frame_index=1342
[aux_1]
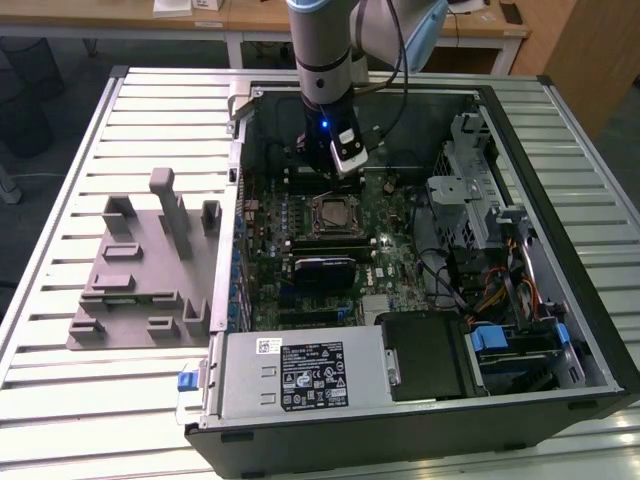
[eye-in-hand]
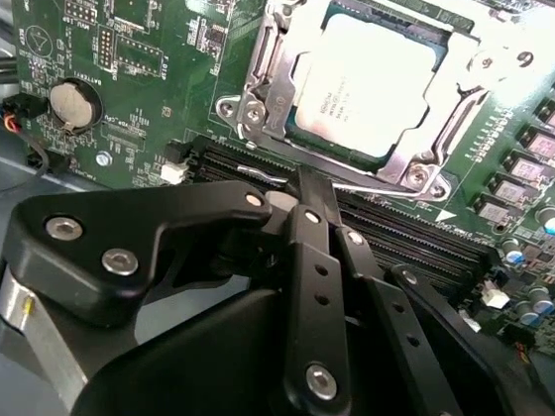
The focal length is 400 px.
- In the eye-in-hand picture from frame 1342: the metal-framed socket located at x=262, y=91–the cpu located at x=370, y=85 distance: 41 mm
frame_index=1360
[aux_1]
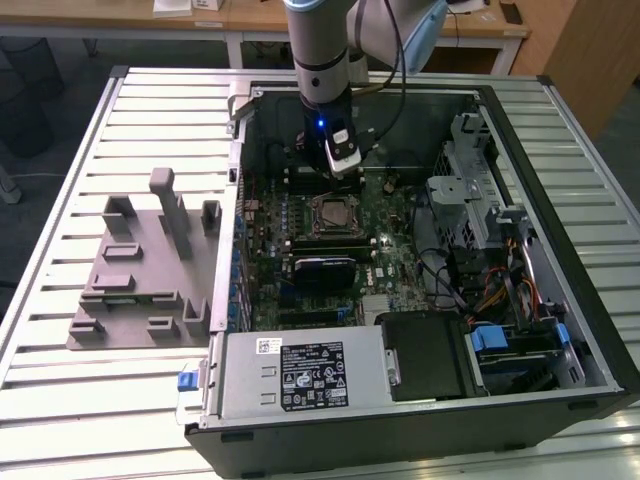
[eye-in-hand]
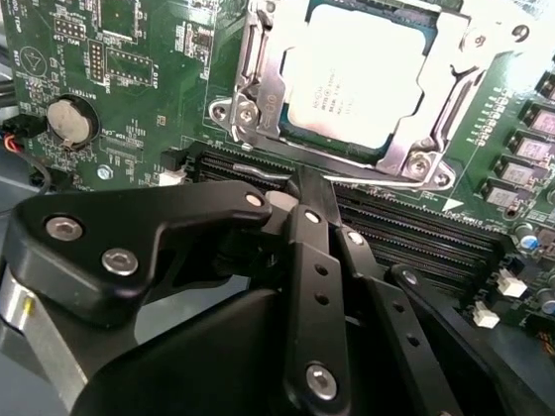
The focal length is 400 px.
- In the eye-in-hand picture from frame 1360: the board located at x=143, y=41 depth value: 154 mm
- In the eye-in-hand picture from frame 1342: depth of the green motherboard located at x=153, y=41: 156 mm
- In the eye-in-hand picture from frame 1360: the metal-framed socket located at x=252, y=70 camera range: 145 mm
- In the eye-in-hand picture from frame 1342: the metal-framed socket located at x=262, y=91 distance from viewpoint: 153 mm
